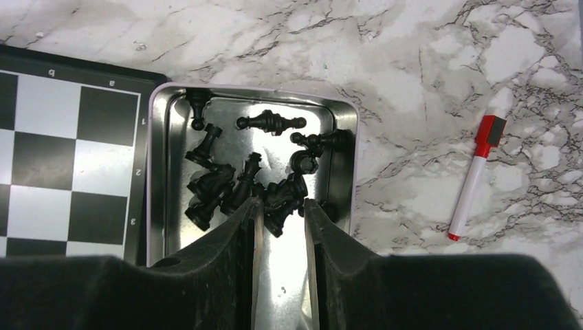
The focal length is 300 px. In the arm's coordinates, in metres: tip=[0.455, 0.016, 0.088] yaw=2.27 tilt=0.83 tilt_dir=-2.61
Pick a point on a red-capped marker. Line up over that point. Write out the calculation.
Red-capped marker: at (492, 124)
Where the gripper would land: (270, 188)
Offset right in the image: about 0.174 m
Offset up in the image: about 0.047 m
Image right, in the arm's axes = (cos(yaw), sin(yaw)) = (cos(2.27), sin(2.27)) = (-0.644, 0.765)
Image up, in the arm's axes = (-sin(yaw), cos(yaw)) = (-0.765, -0.644)
Move = offset right * image right + offset up * image up = 0.174 * (-0.644, 0.765) + 0.047 * (-0.765, -0.644) = (-0.148, 0.103) m
Target = tip + move = (0.455, 0.016) + (-0.148, 0.103) = (0.307, 0.119) m
Distance to move = sqrt((-0.148)^2 + 0.103^2) = 0.180 m
Lined up before the move (within 0.02 m)? 0.180 >= 0.02, so no
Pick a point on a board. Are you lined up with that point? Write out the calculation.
Board: at (73, 101)
Where the gripper would land: (270, 188)
Offset right in the image: about -0.117 m
Offset up in the image: about 0.057 m
Image right, in the arm's axes = (cos(yaw), sin(yaw)) = (cos(2.27), sin(2.27)) = (-0.644, 0.765)
Image up, in the arm's axes = (-sin(yaw), cos(yaw)) = (-0.765, -0.644)
Move = offset right * image right + offset up * image up = -0.117 * (-0.644, 0.765) + 0.057 * (-0.765, -0.644) = (0.032, -0.126) m
Target = tip + move = (0.455, 0.016) + (0.032, -0.126) = (0.487, -0.110) m
Distance to move = sqrt(0.032^2 + (-0.126)^2) = 0.130 m
Lined up (within 0.02 m)? 0.130 >= 0.02, so no
